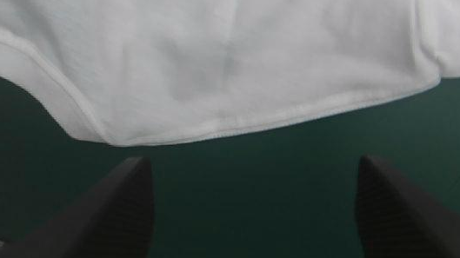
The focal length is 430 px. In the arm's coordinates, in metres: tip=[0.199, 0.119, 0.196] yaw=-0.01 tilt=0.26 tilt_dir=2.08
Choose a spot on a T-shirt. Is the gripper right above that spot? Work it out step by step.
T-shirt: pixel (163, 14)
Going straight down, the gripper lands at: (276, 103)
Error right in the picture ~ -0.062 m
Error up in the picture ~ 0.048 m
Picture right, in the arm's axes = (cos(yaw), sin(yaw)) = (cos(-0.01), sin(-0.01)) = (1.000, -0.010)
Picture up, in the arm's axes = (-sin(yaw), cos(yaw)) = (0.010, 1.000)
Move = error right * picture right + error up * picture up = -0.062 * (1.000, -0.010) + 0.048 * (0.010, 1.000) = (-0.062, 0.049) m
Goal = tip + move = (0.199, 0.119) + (-0.062, 0.049) = (0.137, 0.168) m
Length of the move = sqrt((-0.062)**2 + 0.049**2) = 0.079 m
Lined up (within 0.02 m)? 0.079 >= 0.02, so no
